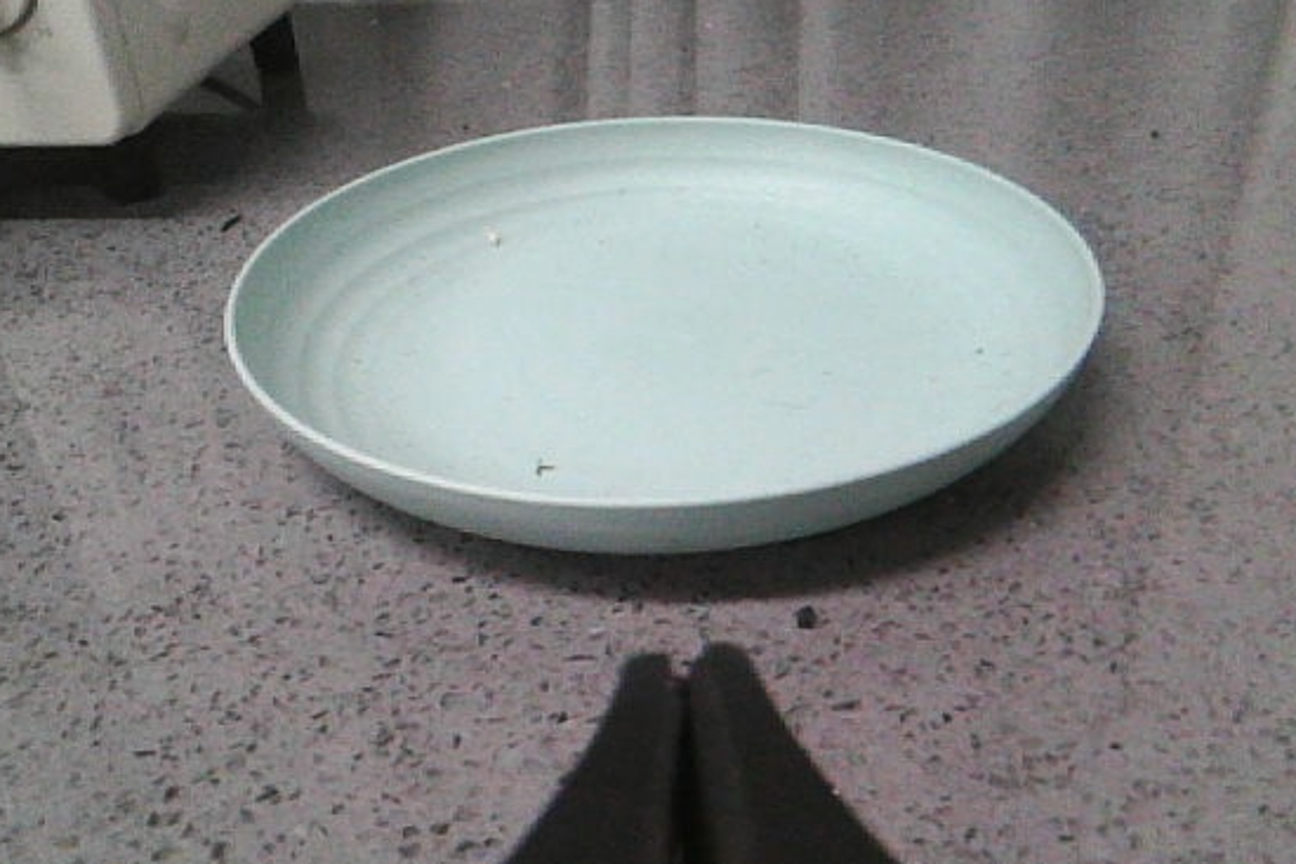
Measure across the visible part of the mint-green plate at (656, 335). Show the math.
Physical size ≈ 18.3 cm
Edge pixels: (227, 335), (1092, 335)
Size in the image = 1092 - 227 = 865 px
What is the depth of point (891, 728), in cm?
18.7
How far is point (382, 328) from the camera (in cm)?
29.4
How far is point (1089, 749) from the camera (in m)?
0.183
